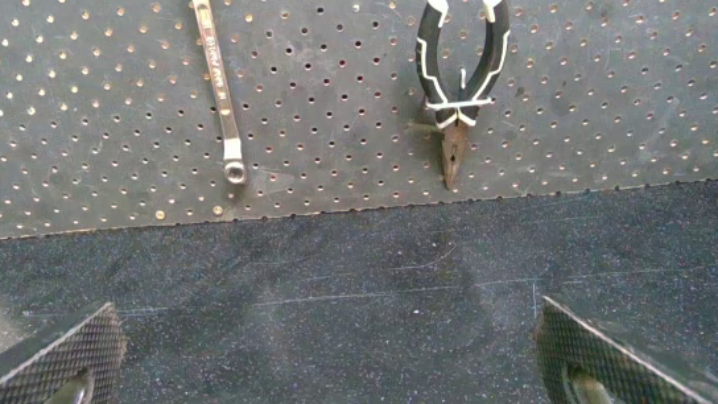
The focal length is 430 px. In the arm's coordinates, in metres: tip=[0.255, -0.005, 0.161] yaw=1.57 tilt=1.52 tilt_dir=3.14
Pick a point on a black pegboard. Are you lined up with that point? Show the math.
Black pegboard: pixel (61, 127)
Going straight down, the gripper lands: below the picture
Error right in the picture ~ -0.224 m
Error up in the picture ~ 0.235 m
Picture right, in the arm's axes = (cos(yaw), sin(yaw)) = (cos(1.57), sin(1.57)) = (0.001, 1.000)
Picture up, in the arm's axes = (-sin(yaw), cos(yaw)) = (-1.000, 0.001)
Move = error right * picture right + error up * picture up = -0.224 * (0.001, 1.000) + 0.235 * (-1.000, 0.001) = (-0.235, -0.224) m
New position = tip + move = (0.255, -0.005) + (-0.235, -0.224) = (0.020, -0.229) m
Length of the move = sqrt((-0.235)**2 + (-0.224)**2) = 0.325 m
Lined up (within 0.02 m)? 0.325 >= 0.02, so no
